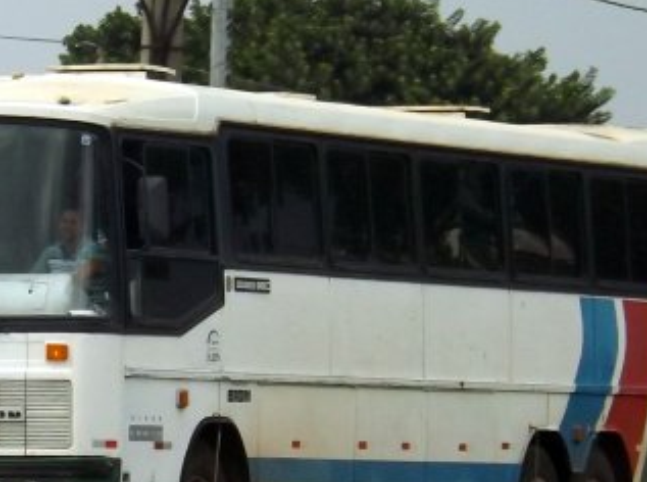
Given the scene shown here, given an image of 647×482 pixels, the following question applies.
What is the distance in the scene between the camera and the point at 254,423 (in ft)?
70.6

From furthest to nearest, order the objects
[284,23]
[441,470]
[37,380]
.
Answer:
[284,23]
[441,470]
[37,380]

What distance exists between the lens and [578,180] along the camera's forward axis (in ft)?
83.0

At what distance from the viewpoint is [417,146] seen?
23.6 meters

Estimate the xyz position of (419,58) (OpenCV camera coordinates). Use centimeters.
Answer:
(234, -446, 7793)

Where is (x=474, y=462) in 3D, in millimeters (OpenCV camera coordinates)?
(1130, 1657, 23808)

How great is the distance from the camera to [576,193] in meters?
25.2

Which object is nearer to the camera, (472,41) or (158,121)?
(158,121)

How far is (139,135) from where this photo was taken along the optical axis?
20.7 m

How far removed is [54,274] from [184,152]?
1485 mm

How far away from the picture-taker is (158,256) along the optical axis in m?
20.5

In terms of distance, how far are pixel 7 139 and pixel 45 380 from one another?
1.62 meters

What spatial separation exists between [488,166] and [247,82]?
2092 inches

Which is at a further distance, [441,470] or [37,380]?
[441,470]

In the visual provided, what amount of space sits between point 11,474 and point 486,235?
5.54m

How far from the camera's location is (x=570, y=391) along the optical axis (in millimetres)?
24817

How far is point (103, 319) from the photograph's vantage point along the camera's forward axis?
20.1 m

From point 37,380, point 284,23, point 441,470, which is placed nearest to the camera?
point 37,380

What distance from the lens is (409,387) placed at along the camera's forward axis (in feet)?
76.2

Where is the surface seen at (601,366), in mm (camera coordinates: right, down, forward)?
(2182, 988, 25080)

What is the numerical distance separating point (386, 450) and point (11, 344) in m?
3.94

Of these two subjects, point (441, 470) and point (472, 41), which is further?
point (472, 41)

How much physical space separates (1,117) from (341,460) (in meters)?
3.80
